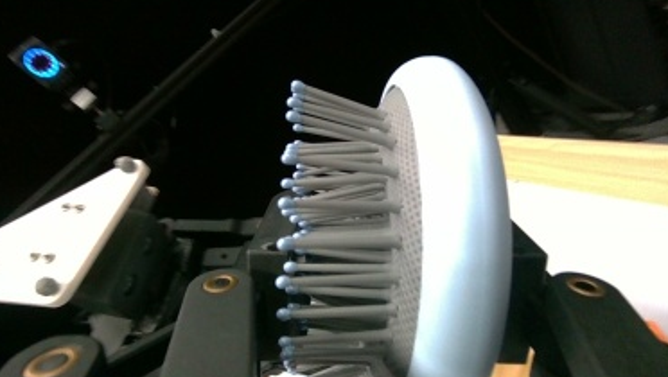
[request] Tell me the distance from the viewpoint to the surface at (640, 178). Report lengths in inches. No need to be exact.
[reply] 16
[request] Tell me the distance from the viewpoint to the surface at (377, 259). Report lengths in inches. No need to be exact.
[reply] 3
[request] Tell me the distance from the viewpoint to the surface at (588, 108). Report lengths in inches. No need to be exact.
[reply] 52
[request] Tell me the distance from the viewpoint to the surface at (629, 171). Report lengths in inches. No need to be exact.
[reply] 16
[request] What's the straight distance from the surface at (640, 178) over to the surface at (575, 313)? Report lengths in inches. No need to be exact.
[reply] 17
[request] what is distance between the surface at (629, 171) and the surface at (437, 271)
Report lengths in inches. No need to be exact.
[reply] 18
